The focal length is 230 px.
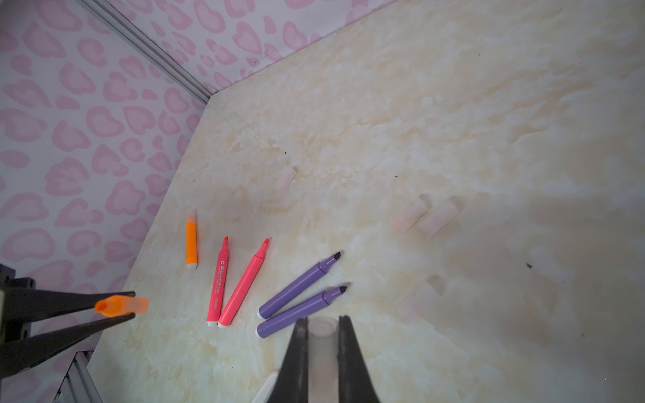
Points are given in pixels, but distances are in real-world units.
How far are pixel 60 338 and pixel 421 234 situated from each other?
0.310 meters

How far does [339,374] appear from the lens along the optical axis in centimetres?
6.7

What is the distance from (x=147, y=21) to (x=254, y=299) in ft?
2.325

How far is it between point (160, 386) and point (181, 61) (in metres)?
0.747

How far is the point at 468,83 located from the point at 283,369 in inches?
11.83

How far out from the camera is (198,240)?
43.1 centimetres

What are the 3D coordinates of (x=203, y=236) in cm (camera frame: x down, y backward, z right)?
(6.0, -42.4, -22.0)

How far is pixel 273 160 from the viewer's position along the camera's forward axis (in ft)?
1.294

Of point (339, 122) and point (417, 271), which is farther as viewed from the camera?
point (339, 122)

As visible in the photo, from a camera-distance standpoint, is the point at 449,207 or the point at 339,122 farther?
the point at 339,122

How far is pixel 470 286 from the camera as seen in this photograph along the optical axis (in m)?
0.180

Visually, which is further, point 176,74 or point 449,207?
point 176,74

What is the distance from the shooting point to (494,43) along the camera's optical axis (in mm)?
247

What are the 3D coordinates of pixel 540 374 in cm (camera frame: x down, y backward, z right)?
(10.3, -14.4, 14.1)

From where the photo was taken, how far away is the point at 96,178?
1.856 feet

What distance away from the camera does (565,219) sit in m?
0.164

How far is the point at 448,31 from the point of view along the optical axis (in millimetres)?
288

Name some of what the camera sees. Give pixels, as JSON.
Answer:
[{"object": "clear cap", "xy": [322, 352]}]
